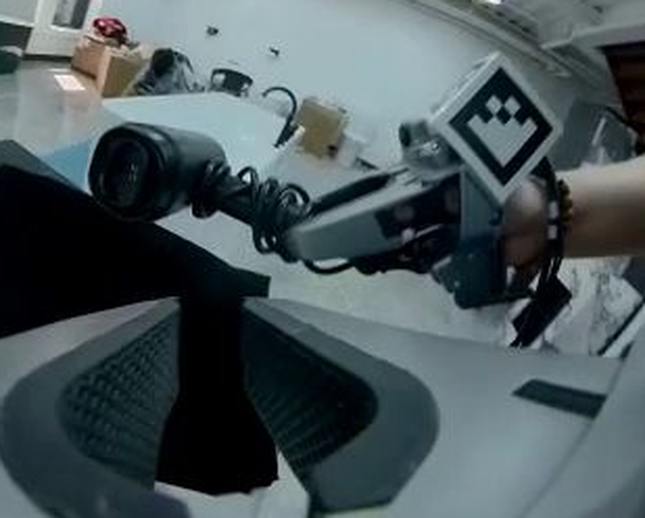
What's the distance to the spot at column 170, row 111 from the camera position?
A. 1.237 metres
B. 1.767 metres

A

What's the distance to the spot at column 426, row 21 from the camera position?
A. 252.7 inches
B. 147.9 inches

B

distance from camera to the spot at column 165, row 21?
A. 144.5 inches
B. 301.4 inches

A

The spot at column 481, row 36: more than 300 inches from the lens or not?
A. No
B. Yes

A

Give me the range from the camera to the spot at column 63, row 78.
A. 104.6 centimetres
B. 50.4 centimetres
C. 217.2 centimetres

C

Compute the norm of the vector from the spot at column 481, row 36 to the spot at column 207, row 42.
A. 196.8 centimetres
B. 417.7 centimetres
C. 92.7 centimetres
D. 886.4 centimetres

B

